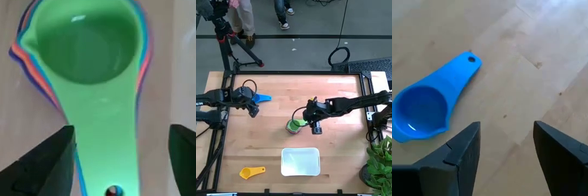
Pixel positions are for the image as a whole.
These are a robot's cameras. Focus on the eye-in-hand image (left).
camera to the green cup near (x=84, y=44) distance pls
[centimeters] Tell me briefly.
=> The distance from the camera to the green cup near (x=84, y=44) is 17.8 cm.
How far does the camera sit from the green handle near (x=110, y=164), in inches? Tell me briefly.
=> The distance between the lens and the green handle near (x=110, y=164) is 5.8 in.
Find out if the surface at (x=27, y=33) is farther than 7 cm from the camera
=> Yes.
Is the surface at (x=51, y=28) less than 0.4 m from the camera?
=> Yes.
